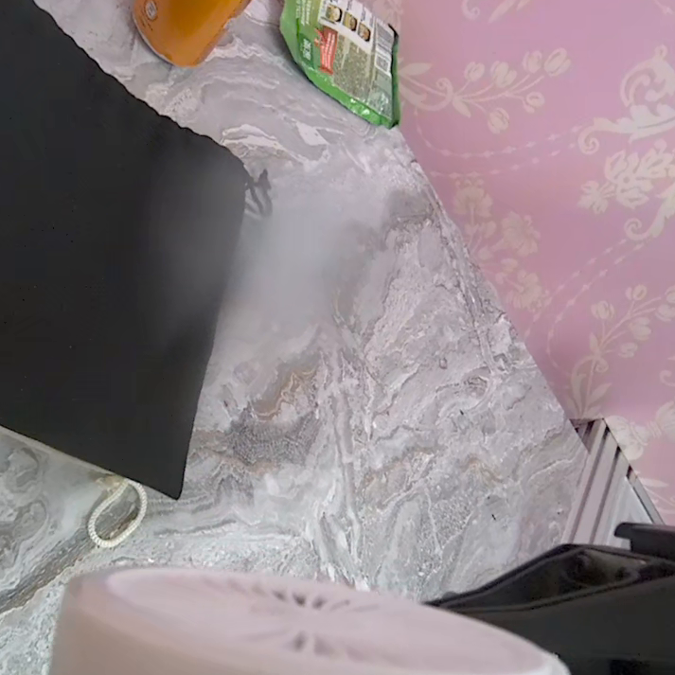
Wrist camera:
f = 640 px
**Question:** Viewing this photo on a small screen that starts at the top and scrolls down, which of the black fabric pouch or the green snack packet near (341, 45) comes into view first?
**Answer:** the green snack packet

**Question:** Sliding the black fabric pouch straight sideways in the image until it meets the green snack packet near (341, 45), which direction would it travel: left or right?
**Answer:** right

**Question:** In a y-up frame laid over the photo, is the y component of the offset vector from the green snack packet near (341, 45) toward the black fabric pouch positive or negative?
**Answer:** negative

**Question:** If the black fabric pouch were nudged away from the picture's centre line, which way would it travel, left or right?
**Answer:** left

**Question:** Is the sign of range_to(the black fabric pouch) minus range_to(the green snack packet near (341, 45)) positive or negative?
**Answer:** negative

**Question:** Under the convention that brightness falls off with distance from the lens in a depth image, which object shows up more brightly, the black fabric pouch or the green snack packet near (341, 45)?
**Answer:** the black fabric pouch

